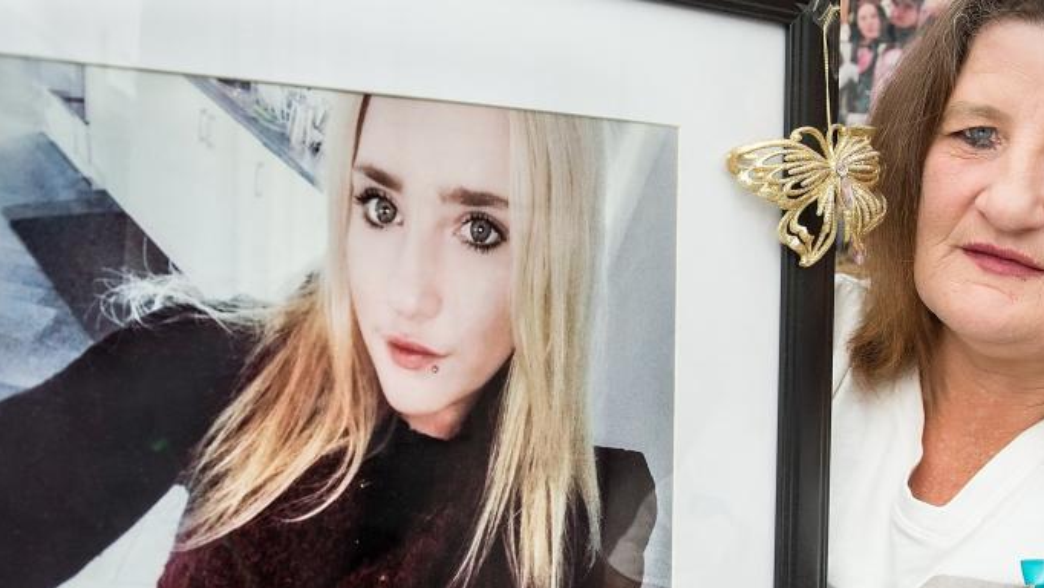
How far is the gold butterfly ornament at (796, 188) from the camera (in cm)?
69.1
